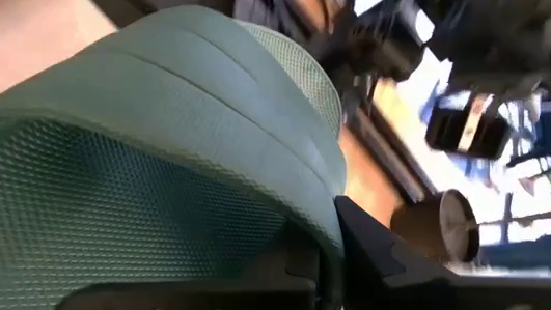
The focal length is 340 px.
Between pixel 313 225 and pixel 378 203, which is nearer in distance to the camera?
pixel 313 225

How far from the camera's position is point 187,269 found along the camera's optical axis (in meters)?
0.141

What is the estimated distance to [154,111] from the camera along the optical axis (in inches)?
2.77

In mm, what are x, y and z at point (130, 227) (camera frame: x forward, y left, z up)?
(135, 56, -28)

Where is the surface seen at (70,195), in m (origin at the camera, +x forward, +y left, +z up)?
(0.122, 0.072, -0.014)

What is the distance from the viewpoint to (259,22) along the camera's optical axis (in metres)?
0.457

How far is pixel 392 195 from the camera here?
559 millimetres

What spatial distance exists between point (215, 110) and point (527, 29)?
24.7cm

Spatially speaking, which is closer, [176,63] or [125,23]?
[176,63]

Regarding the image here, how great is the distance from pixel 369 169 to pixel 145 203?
446mm

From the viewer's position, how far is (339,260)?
0.078 metres

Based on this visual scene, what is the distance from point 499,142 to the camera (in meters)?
0.282

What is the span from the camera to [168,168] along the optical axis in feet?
0.477

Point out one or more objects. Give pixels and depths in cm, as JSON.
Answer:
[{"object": "wide strap", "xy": [269, 164], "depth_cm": 8.0}]

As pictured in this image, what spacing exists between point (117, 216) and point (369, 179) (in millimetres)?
451

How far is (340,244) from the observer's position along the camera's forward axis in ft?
0.260

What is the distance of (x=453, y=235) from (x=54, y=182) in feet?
1.691

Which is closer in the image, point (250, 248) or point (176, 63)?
point (176, 63)
